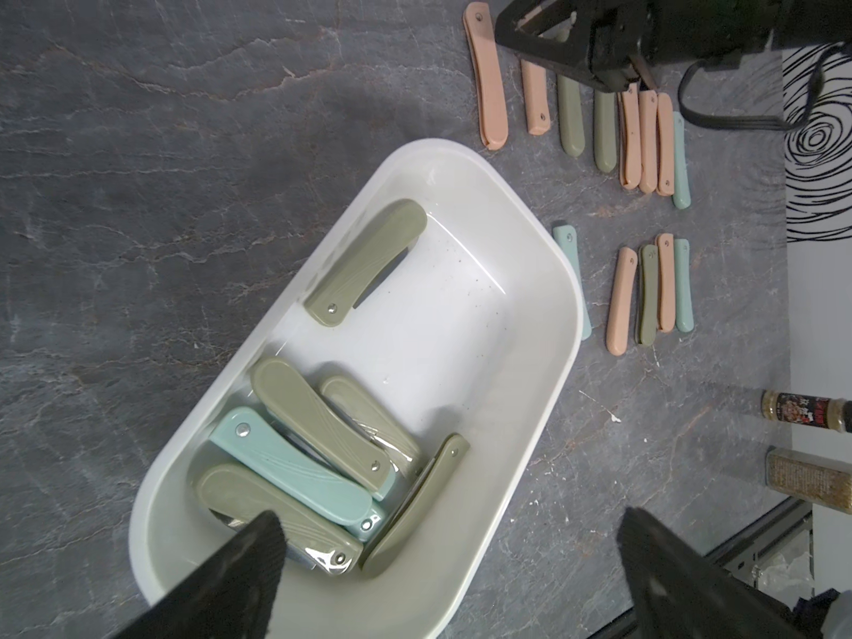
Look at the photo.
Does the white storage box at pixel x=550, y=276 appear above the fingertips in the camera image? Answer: Yes.
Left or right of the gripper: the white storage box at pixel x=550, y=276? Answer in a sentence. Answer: The lateral correction needed for the white storage box is to the right.
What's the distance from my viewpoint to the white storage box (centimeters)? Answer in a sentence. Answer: The range from the camera to the white storage box is 24.6 cm.
